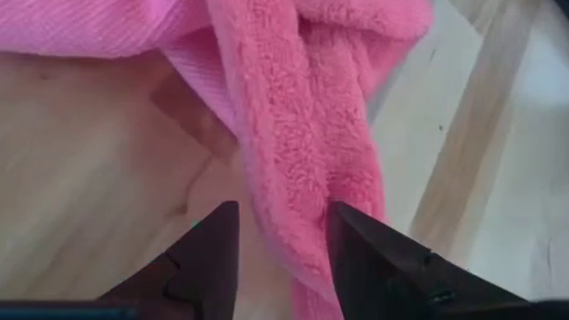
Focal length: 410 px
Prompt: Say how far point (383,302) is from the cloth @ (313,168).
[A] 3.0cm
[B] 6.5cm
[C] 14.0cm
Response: B

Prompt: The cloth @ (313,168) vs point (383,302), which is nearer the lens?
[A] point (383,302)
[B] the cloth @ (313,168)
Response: A

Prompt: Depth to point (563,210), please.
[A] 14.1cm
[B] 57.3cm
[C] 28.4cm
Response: C

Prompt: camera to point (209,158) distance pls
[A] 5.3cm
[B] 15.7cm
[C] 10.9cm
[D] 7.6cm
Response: B

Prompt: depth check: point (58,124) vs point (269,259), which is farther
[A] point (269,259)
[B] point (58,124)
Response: A

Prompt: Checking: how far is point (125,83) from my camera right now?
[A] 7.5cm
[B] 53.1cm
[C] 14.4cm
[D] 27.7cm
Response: C

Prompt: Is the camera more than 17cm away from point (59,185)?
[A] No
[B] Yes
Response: A

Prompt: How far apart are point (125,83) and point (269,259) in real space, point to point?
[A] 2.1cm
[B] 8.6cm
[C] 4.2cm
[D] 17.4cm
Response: B

